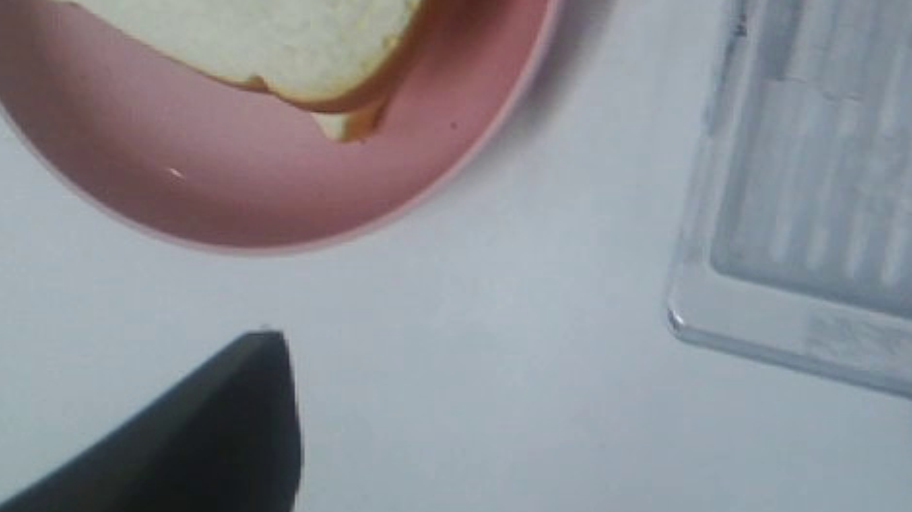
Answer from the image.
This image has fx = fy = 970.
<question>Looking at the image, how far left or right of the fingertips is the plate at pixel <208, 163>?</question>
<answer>Maybe 121 mm left.</answer>
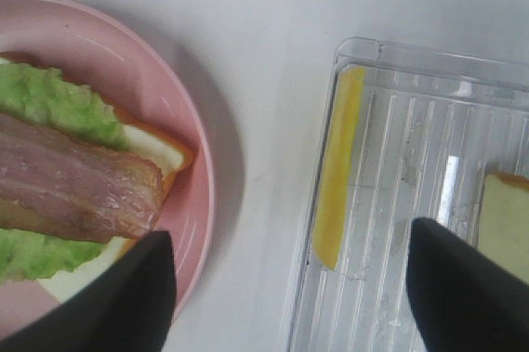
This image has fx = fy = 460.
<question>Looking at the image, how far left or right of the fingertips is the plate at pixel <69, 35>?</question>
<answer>Maybe 114 mm left.</answer>
